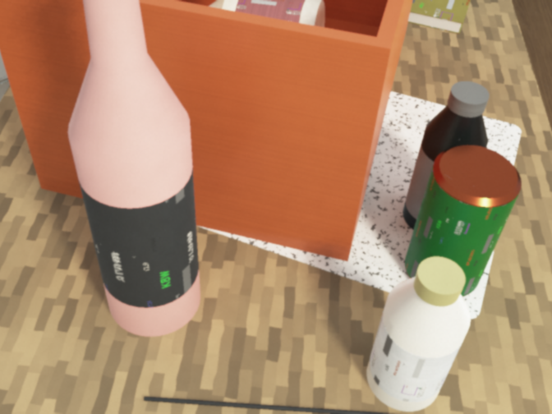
Query: Please report the distance between the lens and the bottle @ (419, 336).
Result: Approx. 42.8 centimetres
Query: From where this photo was taken, how far away is the surface at (513, 186)?
Result: Approx. 48.7 centimetres
Query: Looking at this photo, is the can @ (464, 210) or the surface at (179, 143) farther from where the picture was taken?
Result: The can @ (464, 210)
Query: Next, the distance between the surface at (311, 144) and the bottle @ (419, 336).
Result: Approx. 16.5 centimetres
Query: Which has the larger depth value, the surface at (43, 182) or the surface at (537, 46)?
Result: The surface at (537, 46)
Query: Next: the surface at (460, 245) or the surface at (160, 155), which is closer to the camera?
Result: The surface at (160, 155)
Query: Determine whether the surface at (311, 144) is positioned at a distance of less than 90 centimetres from the camera.
Result: Yes
